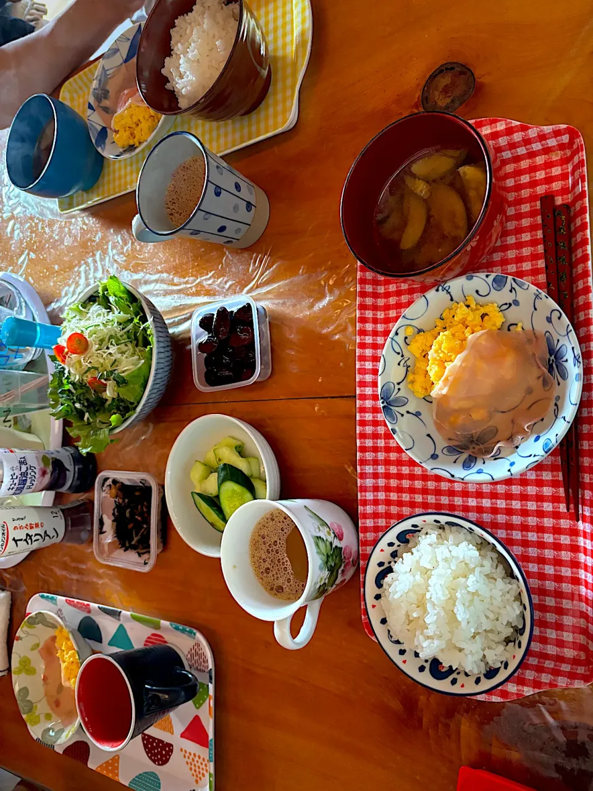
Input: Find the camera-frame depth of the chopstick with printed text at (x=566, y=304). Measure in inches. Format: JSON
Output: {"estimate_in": 17.8}
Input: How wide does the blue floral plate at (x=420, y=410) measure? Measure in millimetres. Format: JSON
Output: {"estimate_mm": 138}
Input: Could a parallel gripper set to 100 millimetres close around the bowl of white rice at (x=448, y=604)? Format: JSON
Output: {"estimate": false}
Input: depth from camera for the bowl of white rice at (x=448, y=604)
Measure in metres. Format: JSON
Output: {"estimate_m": 0.434}
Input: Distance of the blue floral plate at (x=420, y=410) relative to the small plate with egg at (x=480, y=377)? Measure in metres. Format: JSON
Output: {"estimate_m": 0.049}
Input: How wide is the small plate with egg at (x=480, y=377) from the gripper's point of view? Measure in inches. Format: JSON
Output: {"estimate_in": 5.5}
